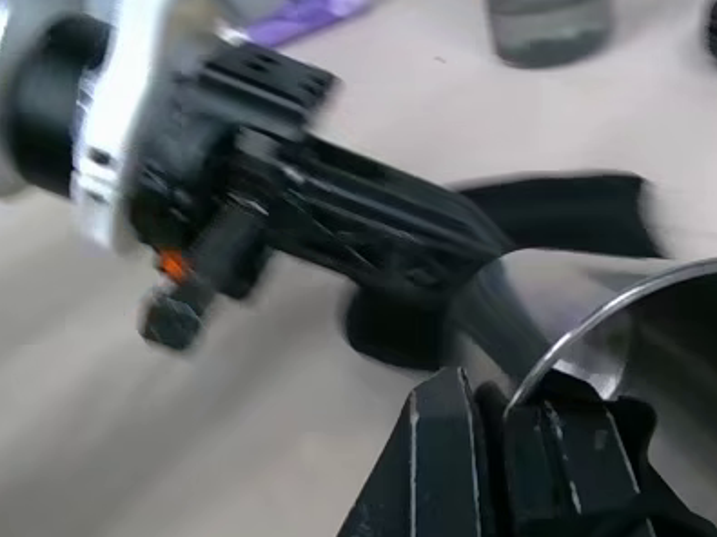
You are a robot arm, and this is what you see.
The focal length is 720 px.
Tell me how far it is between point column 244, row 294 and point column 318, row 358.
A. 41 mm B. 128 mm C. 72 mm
C

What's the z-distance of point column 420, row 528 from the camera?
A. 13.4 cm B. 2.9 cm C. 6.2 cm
C

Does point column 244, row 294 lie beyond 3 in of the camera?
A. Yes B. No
A

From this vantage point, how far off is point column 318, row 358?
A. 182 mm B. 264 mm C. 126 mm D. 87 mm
B

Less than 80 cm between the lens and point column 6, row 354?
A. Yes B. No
A

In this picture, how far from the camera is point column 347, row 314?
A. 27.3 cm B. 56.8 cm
A

